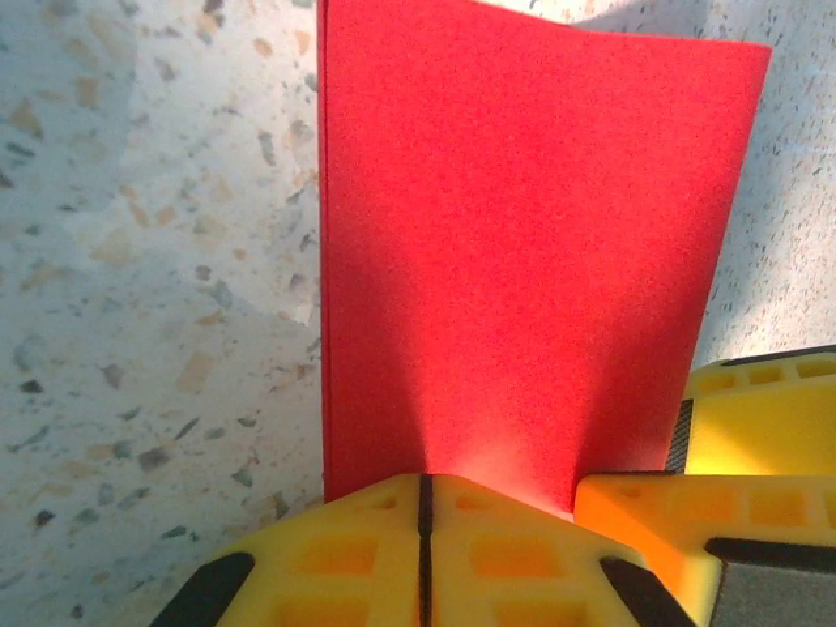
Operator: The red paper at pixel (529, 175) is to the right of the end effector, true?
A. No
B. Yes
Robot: B
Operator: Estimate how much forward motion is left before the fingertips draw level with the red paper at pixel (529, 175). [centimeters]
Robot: 1.8 centimeters
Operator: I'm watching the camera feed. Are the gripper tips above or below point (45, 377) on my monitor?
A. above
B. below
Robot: B
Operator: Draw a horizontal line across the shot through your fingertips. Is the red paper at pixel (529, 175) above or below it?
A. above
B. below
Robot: A
